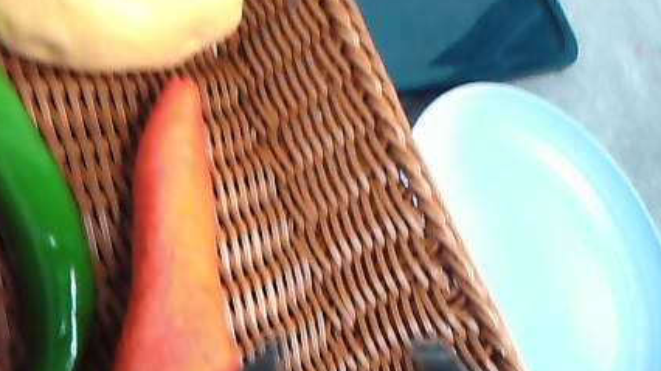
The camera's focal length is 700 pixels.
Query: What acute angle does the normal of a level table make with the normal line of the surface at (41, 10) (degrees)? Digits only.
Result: 68
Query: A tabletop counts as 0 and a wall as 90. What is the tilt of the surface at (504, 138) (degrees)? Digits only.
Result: 27
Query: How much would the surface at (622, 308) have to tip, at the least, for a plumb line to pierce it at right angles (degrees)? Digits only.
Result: 5
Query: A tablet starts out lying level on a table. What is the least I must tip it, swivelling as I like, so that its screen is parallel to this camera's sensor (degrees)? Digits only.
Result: 41
